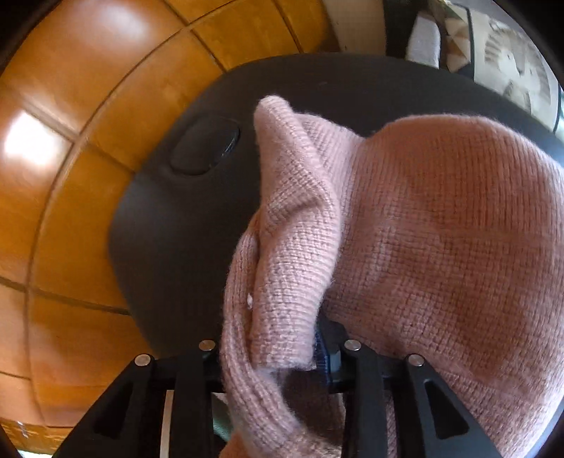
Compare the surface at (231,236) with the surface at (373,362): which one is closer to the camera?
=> The surface at (373,362)
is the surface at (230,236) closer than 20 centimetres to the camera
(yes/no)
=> No
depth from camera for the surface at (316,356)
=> 8.0 centimetres
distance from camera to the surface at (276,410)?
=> 6.2 centimetres
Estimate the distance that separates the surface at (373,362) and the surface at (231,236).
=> 20.9 centimetres
